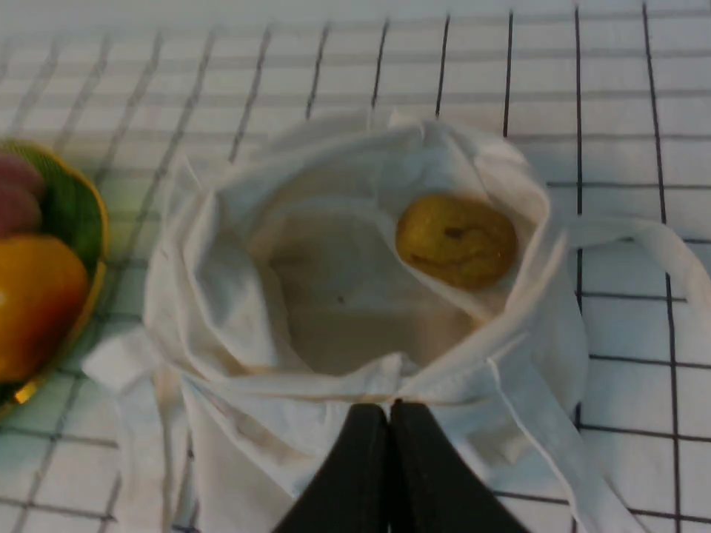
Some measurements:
### Is it the spot at pixel (496, 397) or the spot at pixel (656, 205) that's closer to the camera?
the spot at pixel (496, 397)

### I'd like to know the distance between the spot at pixel (421, 44) and the fruit at pixel (456, 240). Give it in inches. If something is missing from the image, reply 'missing'.
about 9.5 inches

### Which of the spot at pixel (525, 38) and the spot at pixel (58, 238) is the camera farther from?
the spot at pixel (525, 38)

